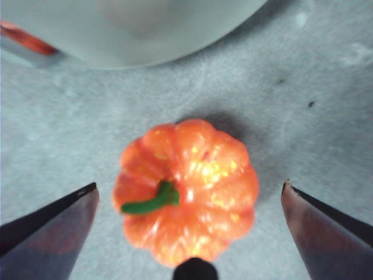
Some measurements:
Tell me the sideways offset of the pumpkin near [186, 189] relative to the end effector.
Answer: Left: 2 mm.
